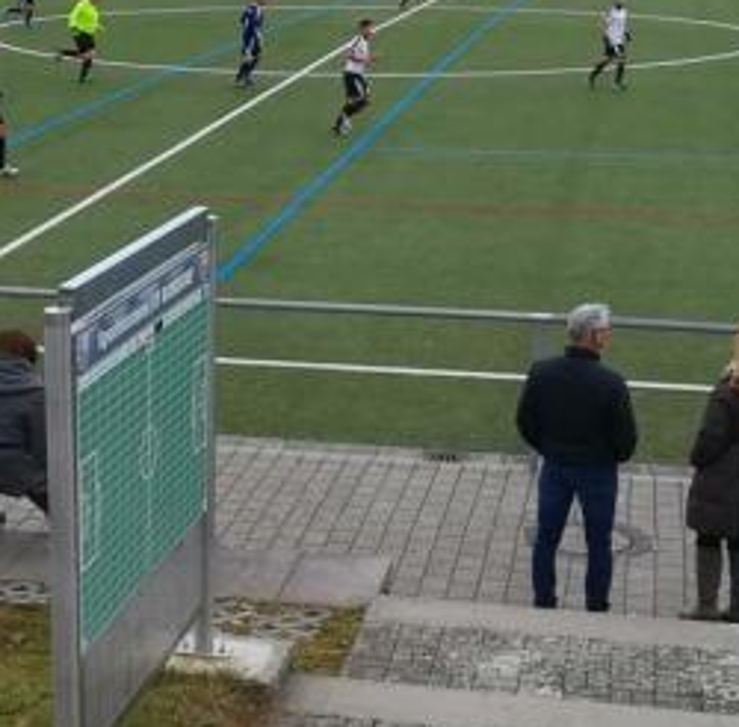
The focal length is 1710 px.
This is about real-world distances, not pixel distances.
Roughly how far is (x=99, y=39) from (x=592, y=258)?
22.1 meters

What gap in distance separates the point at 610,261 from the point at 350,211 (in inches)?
141

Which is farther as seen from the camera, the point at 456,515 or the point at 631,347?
the point at 631,347

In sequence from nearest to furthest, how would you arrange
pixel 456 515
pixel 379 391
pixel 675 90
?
pixel 456 515
pixel 379 391
pixel 675 90

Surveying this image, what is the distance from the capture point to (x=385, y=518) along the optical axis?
413 inches

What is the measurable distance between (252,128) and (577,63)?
410 inches

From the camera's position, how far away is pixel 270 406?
42.0 ft

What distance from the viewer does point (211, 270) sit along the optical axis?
701 centimetres

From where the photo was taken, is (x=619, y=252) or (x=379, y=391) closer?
(x=379, y=391)

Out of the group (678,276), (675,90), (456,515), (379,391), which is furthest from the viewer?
(675,90)

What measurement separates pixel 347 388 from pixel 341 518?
114 inches

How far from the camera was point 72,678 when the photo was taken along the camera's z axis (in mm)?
5534

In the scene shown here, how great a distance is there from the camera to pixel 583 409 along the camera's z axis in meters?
8.70

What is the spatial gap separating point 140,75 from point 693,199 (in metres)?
14.0

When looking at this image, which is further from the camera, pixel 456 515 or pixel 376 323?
pixel 376 323

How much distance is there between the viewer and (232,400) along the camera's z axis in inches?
509

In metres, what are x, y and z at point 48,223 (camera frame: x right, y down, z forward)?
(-3.55, -1.55, 19.09)

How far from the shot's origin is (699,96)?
29.3 m

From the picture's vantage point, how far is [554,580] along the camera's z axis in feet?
30.6

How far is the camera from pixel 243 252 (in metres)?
17.8

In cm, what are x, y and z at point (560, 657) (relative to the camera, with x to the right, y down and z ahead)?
(89, 137, 793)

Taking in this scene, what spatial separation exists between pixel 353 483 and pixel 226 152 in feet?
42.9

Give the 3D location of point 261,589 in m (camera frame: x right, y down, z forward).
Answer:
(-0.57, 1.19, 8.97)
